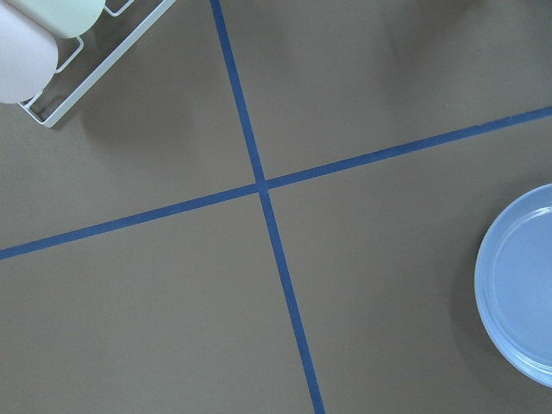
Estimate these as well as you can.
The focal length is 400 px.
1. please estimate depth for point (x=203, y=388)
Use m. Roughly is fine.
The depth is 0.40 m.
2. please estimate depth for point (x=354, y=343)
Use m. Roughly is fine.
The depth is 0.40 m.
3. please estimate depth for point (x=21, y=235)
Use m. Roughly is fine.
The depth is 0.42 m.
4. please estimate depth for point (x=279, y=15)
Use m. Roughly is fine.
The depth is 0.43 m.
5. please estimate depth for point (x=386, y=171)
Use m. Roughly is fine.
The depth is 0.41 m.
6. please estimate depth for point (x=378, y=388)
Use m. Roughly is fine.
The depth is 0.40 m.
